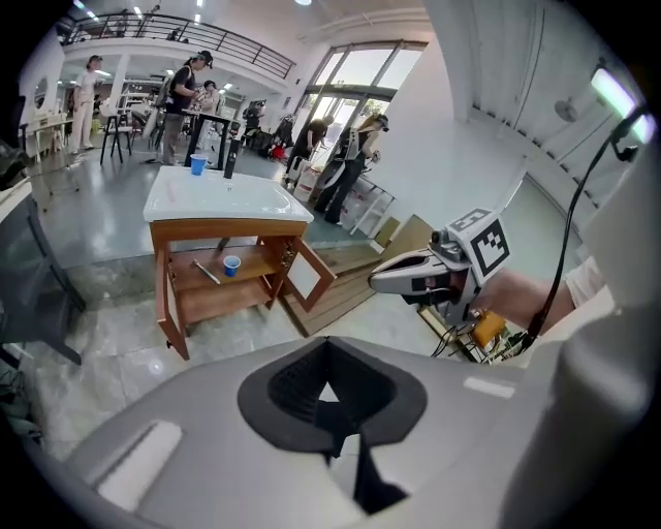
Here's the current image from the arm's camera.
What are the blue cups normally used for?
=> Holding drinks
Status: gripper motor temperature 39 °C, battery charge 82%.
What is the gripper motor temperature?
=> The gripper motor temperature is 39 °C.
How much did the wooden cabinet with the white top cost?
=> I can't tell from the photo how much the cabinet cost.
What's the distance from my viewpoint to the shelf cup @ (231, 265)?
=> The shelf cup @ (231, 265) sits about 0.65 metres away.
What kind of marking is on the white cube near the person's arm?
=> A black and white square code pattern
